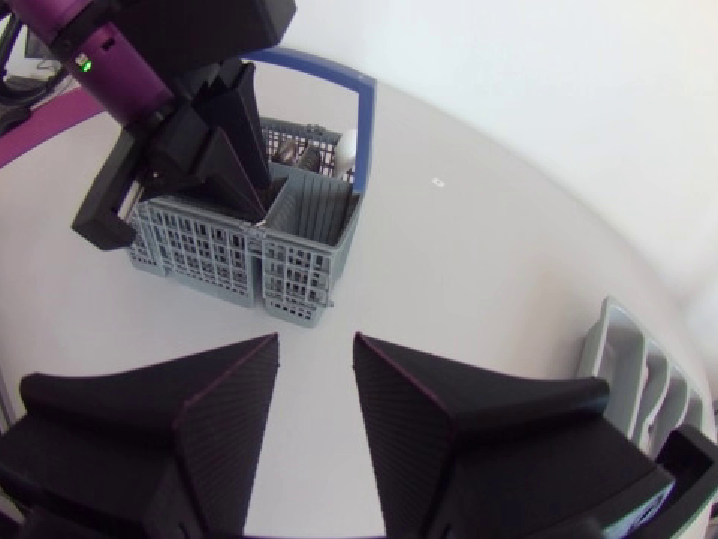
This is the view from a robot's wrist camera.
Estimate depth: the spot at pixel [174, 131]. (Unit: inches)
4.5
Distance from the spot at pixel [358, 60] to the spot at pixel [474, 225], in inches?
22.4
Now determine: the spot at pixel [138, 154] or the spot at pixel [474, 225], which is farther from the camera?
spot at pixel [474, 225]
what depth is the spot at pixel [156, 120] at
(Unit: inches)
4.5
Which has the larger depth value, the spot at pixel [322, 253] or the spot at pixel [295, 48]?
spot at pixel [295, 48]
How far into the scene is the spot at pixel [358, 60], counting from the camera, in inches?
29.4
